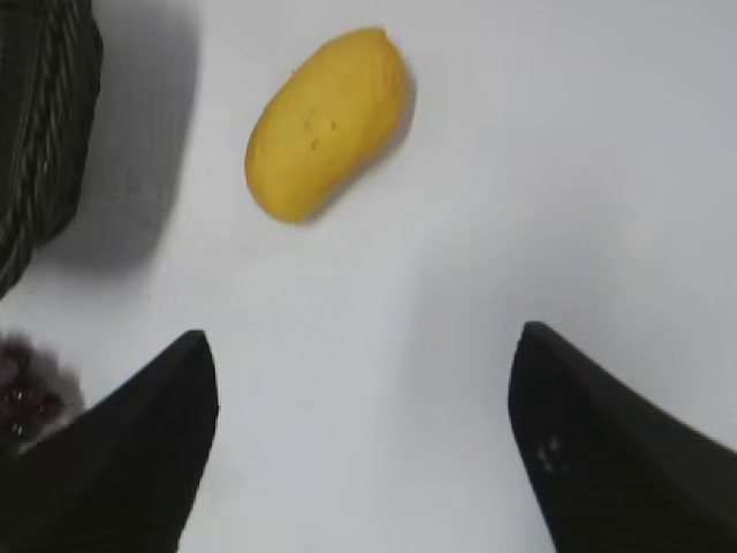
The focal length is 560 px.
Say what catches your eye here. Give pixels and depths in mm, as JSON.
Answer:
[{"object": "orange-yellow mango", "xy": [328, 121], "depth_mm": 294}]

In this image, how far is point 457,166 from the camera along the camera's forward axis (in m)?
0.34

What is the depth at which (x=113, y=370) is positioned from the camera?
36.7 centimetres

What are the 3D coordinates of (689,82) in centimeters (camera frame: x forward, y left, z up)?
(33.5, -18.7, 10.2)

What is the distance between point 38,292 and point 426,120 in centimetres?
26.7

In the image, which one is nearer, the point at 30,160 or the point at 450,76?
the point at 30,160

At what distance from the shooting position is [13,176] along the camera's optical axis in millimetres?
250

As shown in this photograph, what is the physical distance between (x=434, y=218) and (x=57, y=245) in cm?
23.7

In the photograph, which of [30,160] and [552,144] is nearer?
[30,160]

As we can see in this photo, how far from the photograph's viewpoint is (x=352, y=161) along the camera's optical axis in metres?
0.31

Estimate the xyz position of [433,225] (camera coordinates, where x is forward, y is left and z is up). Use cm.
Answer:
(34.7, -3.8, 1.9)

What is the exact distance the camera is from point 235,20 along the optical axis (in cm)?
33.8

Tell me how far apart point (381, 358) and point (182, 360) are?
26.6 cm

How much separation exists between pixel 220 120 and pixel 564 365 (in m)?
0.29

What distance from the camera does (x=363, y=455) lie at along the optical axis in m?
0.37

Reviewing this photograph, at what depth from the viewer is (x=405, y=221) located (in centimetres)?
34.7

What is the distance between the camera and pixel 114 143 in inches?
13.72

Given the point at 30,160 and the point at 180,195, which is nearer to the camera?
the point at 30,160
